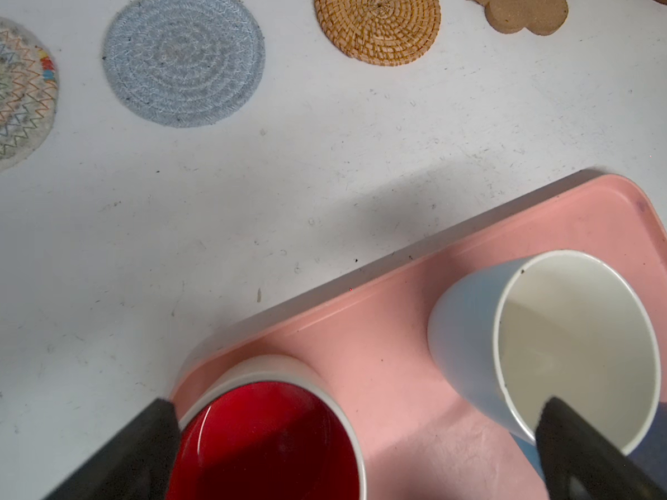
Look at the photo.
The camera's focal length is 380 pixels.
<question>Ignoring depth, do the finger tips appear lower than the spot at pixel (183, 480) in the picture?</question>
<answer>No.</answer>
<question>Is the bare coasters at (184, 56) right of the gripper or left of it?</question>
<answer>Left!</answer>
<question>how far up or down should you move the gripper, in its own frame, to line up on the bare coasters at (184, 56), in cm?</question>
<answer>Move 5.4cm up.</answer>
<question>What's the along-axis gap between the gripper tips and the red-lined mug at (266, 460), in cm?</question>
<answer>About 6.7cm along the axis.</answer>
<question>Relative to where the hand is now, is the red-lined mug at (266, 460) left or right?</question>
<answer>For the red-lined mug at (266, 460), it's left.</answer>
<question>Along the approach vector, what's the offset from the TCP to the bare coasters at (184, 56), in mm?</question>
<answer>The bare coasters at (184, 56): 218mm.</answer>
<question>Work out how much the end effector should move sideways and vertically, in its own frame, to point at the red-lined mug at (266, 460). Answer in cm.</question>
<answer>The gripper should go 5.0cm left and 13.2cm down.</answer>
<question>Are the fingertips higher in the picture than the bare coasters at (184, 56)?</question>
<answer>No.</answer>
